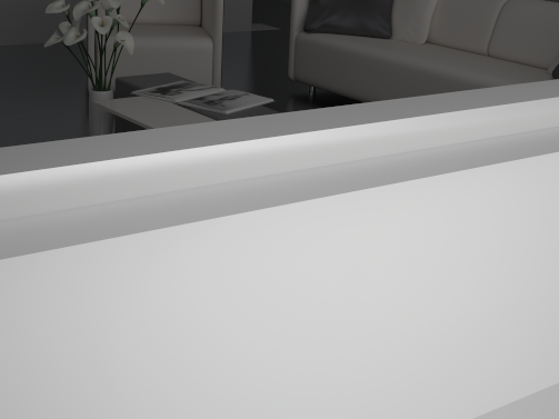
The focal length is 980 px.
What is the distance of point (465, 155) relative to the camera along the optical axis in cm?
166

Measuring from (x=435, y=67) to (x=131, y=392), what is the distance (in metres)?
3.58

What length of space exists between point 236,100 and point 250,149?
9.48ft

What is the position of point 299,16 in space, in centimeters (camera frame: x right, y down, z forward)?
(12, -119, 595)

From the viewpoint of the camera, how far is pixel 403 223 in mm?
2175

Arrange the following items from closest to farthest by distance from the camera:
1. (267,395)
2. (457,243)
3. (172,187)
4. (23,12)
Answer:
1. (172,187)
2. (267,395)
3. (457,243)
4. (23,12)

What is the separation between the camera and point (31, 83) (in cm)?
592

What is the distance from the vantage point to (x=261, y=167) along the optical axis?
4.89 feet

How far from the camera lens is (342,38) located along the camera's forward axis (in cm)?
576

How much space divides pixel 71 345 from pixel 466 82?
3.55 m

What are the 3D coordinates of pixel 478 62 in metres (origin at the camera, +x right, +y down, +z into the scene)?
(1.08, -0.80, 5.24)

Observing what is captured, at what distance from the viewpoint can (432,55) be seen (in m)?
5.39

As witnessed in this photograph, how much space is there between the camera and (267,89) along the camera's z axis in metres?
6.09

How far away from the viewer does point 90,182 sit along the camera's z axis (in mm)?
1330

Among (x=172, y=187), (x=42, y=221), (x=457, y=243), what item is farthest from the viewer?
(x=457, y=243)

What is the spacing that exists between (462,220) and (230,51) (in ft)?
17.0

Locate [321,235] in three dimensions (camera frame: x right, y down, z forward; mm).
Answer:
(88, 52, 2038)

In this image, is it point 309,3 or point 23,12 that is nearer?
point 309,3

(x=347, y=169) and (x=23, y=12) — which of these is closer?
(x=347, y=169)

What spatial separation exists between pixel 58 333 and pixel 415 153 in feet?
2.27

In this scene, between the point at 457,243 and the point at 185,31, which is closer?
the point at 457,243

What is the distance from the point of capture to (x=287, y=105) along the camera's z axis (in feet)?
18.8

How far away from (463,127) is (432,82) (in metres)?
3.46
